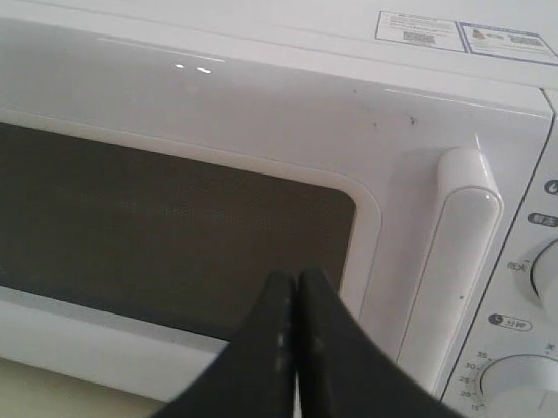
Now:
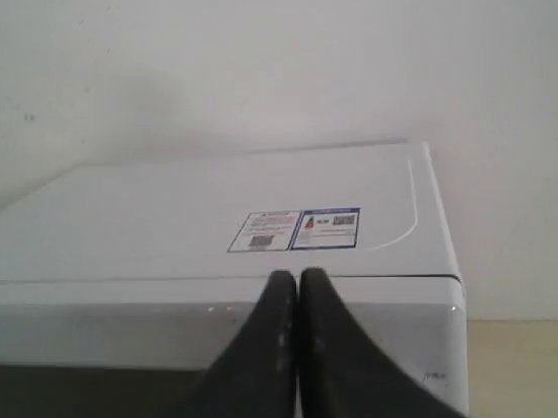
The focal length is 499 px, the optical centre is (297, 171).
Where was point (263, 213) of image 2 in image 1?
[400, 14]
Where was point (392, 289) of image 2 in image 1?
out of view
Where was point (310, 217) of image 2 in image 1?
[473, 29]
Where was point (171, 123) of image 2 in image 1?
out of view
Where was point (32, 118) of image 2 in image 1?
out of view
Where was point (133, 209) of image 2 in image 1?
out of view
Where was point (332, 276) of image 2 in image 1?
[557, 89]
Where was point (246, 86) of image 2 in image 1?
out of view
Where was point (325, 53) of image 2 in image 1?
out of view
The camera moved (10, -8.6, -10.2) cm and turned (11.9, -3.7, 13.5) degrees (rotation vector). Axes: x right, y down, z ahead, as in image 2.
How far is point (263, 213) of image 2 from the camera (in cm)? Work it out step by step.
Same point in image 1: (400, 14)
Lens distortion: small
Corrected for the turn = (400, 14) rotated by (-11.9, 3.7, -13.5) degrees = (402, 98)
Disparity in x = 402 - 263 = 139 px
Pixels from centre = 402 - 297 = 105 px
Depth = (focal length · move right - pixels from centre · move ahead) / disparity = (499 · 10 - 105 · (-10.2)) / 139 = (4990 - (-1071)) / 139 = 6061 / 139 = 43.6 cm
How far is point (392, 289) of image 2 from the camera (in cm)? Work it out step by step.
Same point in image 1: out of view, so can't triangulate
Depth by eye ≈ 29.9 cm
